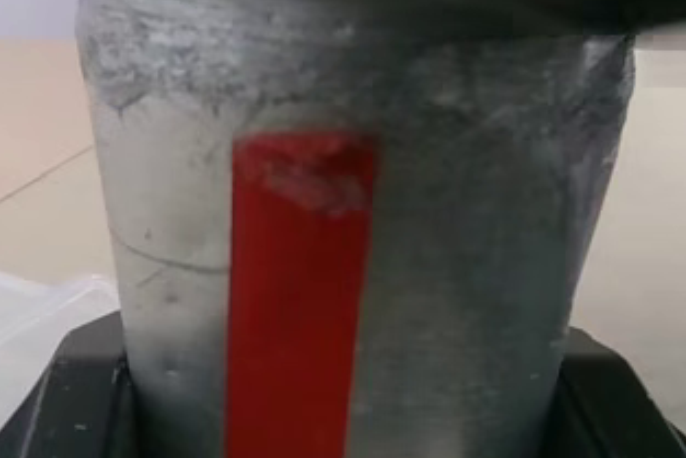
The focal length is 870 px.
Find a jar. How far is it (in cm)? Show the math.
Location: (343, 391)
Edges: (123, 310), (579, 272)
Apparent size = sqrt((579 - 123)^2 + (310 - 272)^2) = 458 px
Real size: about 3.7 cm
Depth = focal length * real size / apparent size = 870 * 3.7 / 458 = 7.0 cm
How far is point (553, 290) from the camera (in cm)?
6.7
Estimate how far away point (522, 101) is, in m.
0.058
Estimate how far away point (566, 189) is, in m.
0.063
